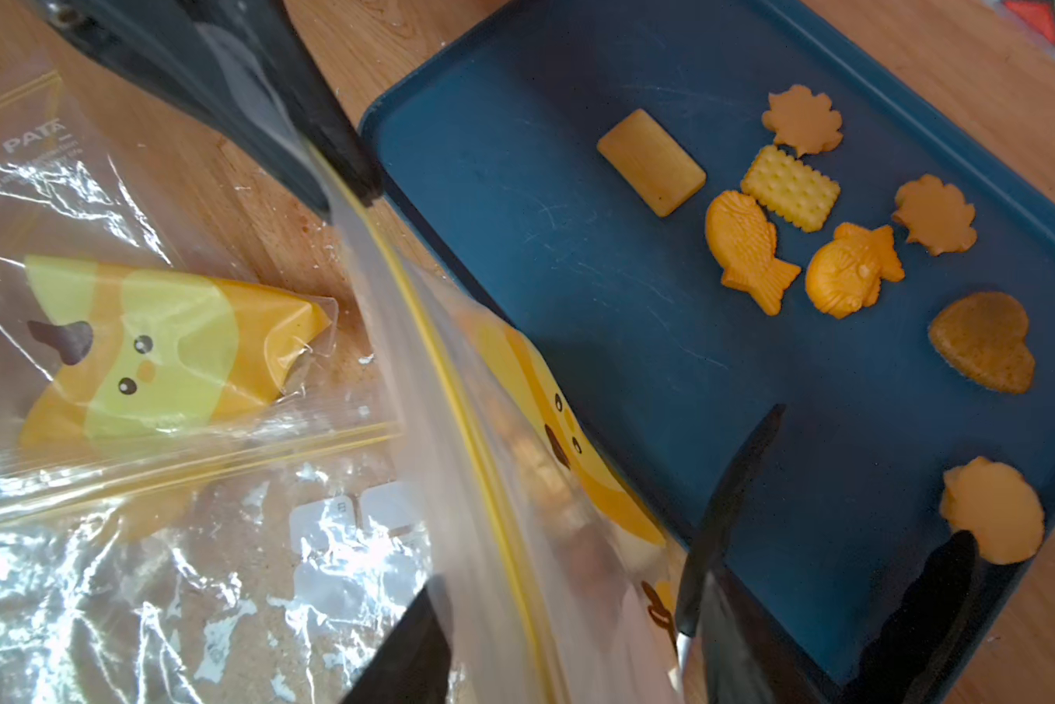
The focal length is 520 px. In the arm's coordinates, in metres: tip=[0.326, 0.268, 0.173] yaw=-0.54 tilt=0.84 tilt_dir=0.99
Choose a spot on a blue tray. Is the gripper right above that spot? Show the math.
Blue tray: pixel (660, 26)
Where the gripper would land: (567, 555)
Error right in the image ≈ 0.054 m
Error up in the image ≈ 0.288 m
Image right, in the arm's axes = (cos(yaw), sin(yaw)) = (cos(-0.54), sin(-0.54)) = (0.858, -0.514)
Image up, in the arm's axes = (-sin(yaw), cos(yaw)) = (0.514, 0.858)
Move = error right × image right + error up × image up = 0.054 × (0.858, -0.514) + 0.288 × (0.514, 0.858) = (0.194, 0.219) m
Target = tip + move = (0.326, 0.268) + (0.194, 0.219) = (0.520, 0.487) m
Length of the move = √(0.194² + 0.219²) = 0.293 m
Lined up (within 0.02 m)? 0.293 ≥ 0.02, so no
